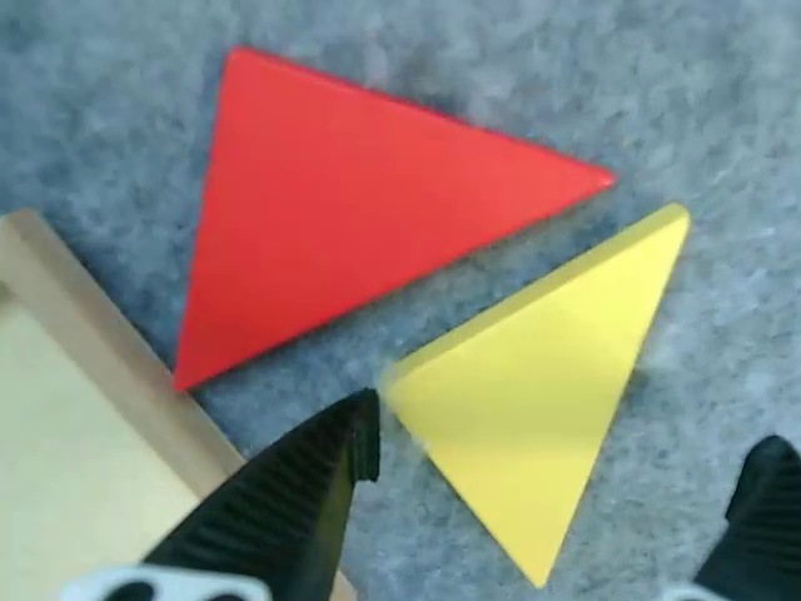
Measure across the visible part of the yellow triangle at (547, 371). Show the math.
Real size ≈ 3.6 cm
Opposite edges: (449, 332), (619, 400)
Size in the image = √((619 - 449)² + (400 - 332)²) = 183 px
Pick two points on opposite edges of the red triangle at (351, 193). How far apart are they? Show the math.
Real size ≈ 4.2 cm
Opposite edges: (288, 60), (396, 287)
Size in the image = √((396 - 288)² + (287 - 60)²) = 251 px
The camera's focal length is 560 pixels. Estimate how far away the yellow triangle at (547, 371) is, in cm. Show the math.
Depth = focal length · real size / size in the image = 560 · 3.6 / 183 = 11.0 cm
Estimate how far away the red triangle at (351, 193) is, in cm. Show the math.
Depth = focal length · real size / size in the image = 560 · 4.2 / 251 = 9.4 cm
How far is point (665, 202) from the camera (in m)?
0.107
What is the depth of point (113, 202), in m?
0.109
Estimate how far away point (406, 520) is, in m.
0.140
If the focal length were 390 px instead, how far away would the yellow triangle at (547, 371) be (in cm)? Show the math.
Depth = focal length · real size / size in the image = 390 · 3.6 / 183 = 7.7 cm
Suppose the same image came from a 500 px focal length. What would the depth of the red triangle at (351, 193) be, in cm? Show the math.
Depth = focal length · real size / size in the image = 500 · 4.2 / 251 = 8.4 cm
